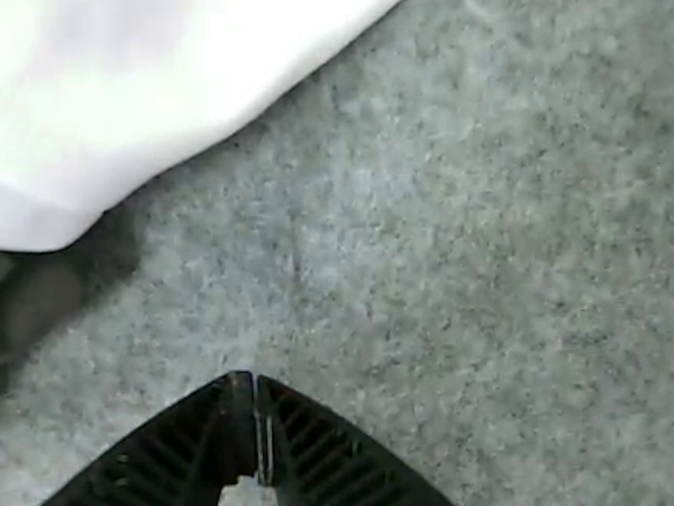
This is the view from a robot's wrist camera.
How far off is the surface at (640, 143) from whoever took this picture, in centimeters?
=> about 15 cm
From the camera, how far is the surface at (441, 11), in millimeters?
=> about 149 mm
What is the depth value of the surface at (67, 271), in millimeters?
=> about 147 mm
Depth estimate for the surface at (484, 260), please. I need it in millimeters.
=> about 149 mm
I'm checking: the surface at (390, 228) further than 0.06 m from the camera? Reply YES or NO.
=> YES
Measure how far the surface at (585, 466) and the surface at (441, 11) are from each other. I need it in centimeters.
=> about 10 cm
